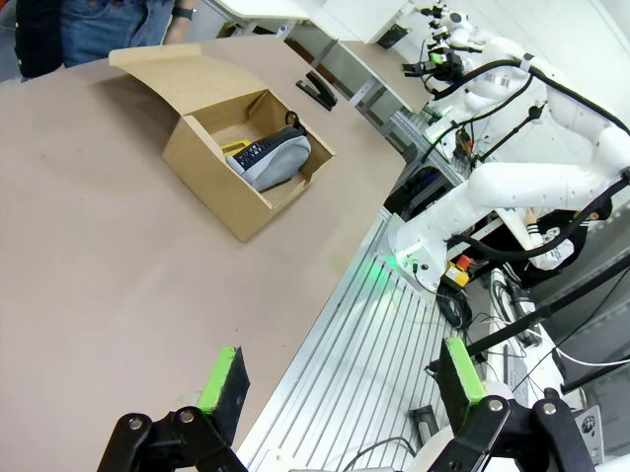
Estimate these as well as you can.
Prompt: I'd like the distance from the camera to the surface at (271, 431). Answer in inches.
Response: 21 inches

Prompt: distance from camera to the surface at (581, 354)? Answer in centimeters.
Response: 229 centimeters

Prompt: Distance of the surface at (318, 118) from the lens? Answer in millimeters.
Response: 866 millimeters

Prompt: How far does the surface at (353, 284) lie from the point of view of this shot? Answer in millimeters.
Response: 831 millimeters

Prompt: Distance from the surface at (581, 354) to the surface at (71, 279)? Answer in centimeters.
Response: 331 centimeters

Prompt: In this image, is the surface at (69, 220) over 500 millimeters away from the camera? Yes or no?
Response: no

